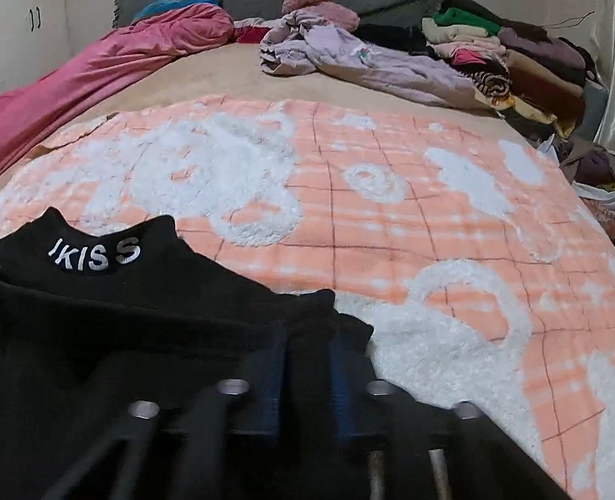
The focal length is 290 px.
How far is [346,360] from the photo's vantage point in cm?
9.5

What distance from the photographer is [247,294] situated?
159 mm

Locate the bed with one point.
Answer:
(224, 74)

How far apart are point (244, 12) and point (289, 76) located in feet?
4.078

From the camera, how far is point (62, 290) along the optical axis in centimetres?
14.6

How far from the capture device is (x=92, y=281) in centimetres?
15.6

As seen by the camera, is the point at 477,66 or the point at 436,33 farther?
the point at 436,33

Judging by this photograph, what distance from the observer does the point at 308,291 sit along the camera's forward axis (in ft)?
0.580

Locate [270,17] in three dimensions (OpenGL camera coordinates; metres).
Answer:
(-0.206, 1.325, -1.256)

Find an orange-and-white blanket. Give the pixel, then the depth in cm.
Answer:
[404, 241], 21.3 cm

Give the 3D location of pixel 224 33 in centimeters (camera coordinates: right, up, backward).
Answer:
(-40.8, 107.9, -111.0)

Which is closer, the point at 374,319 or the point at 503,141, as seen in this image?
the point at 374,319

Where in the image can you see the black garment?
[86,327]

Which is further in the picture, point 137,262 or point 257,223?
point 257,223

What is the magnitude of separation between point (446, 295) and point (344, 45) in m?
0.748

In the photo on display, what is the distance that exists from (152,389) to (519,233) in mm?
319

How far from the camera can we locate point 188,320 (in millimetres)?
136

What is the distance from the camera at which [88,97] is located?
525 mm

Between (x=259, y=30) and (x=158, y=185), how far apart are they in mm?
1389

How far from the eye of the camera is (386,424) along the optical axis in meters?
0.064
